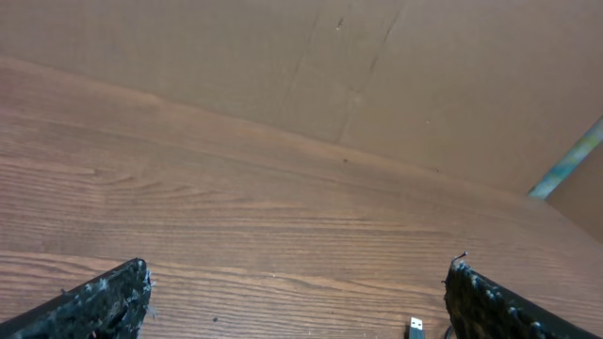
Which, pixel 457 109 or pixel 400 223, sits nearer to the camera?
pixel 400 223

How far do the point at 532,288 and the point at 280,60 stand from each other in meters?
0.576

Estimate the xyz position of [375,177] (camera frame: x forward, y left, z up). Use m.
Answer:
(0.613, -0.146, -0.014)

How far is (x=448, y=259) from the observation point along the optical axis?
18.17 inches

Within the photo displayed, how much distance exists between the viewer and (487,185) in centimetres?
85.5

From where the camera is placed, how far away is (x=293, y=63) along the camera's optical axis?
22.83 inches

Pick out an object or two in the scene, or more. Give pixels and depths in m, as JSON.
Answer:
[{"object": "plain brown board", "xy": [424, 86], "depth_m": 0.660}]

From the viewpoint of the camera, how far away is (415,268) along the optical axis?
16.32 inches

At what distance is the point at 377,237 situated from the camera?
0.442 metres

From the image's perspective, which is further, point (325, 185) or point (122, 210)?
point (325, 185)

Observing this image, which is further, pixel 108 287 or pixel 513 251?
pixel 513 251

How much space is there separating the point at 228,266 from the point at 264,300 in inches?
1.96

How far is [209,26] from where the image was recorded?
51.7cm

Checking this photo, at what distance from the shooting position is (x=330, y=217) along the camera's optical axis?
44.1 cm

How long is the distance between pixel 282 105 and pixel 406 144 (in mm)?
318

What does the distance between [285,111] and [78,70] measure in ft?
1.199

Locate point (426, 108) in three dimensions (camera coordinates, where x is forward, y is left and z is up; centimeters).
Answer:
(69.0, -28.0, 13.9)

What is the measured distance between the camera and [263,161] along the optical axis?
50.2 centimetres
